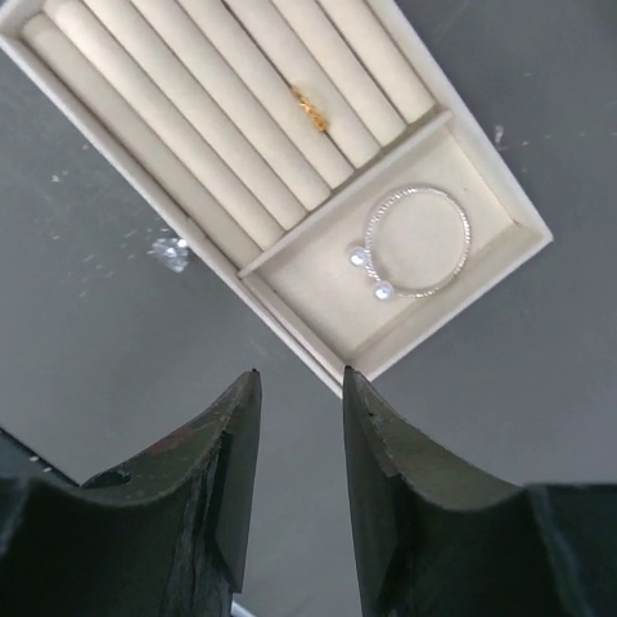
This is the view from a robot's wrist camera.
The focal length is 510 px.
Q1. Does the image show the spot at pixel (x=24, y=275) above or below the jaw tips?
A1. above

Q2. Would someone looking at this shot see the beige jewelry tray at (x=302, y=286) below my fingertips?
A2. nope

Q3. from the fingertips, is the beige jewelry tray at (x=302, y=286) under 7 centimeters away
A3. nope

